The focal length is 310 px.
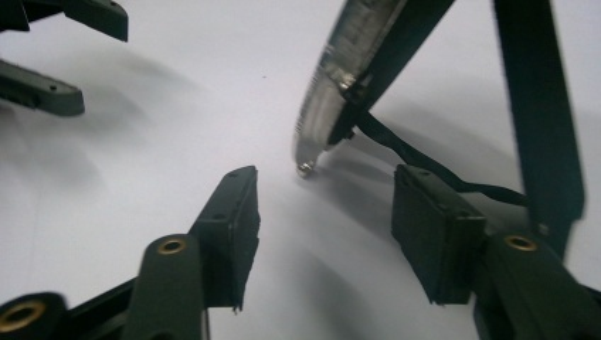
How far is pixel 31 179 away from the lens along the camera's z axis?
192 millimetres

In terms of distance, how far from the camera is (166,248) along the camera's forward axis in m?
0.067

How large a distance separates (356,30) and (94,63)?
0.924ft

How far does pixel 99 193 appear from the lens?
17.8cm

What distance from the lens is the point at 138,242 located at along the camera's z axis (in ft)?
0.505

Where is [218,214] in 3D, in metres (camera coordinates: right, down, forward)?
(-0.019, 0.011, 0.073)

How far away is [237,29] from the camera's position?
1.000ft

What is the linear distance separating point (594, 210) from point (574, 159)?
0.223 ft

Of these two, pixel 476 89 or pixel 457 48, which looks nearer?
pixel 476 89

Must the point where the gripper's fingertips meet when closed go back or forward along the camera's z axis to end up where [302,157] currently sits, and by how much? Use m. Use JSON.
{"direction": "forward", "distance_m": 0.043}

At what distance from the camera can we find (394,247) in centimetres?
14.0

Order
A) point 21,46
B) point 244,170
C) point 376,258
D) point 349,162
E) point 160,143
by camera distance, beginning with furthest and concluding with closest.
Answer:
1. point 21,46
2. point 160,143
3. point 349,162
4. point 376,258
5. point 244,170

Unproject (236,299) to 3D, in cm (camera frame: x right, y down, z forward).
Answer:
(-1.5, 3.1, 7.4)

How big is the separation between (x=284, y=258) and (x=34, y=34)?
15.47 inches

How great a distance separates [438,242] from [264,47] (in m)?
0.246

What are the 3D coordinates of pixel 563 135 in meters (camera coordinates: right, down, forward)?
(0.083, -0.011, 0.096)

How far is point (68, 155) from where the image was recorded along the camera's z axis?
0.667 feet

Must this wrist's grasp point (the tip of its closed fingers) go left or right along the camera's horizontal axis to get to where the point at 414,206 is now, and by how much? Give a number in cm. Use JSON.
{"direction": "right", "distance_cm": 2.3}

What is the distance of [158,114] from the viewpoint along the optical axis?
22.4 cm

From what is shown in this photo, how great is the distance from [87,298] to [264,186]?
9.4 centimetres

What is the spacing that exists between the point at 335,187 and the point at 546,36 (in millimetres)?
105

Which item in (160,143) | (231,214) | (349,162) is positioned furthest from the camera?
(160,143)

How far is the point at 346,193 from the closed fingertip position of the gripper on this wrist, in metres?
0.053

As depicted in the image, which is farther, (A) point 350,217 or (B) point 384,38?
(A) point 350,217

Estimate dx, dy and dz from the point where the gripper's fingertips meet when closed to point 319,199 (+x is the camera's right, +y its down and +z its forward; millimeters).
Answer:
(1, 9, 49)

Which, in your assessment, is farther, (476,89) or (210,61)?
(210,61)

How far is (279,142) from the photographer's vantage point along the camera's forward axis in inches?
7.58
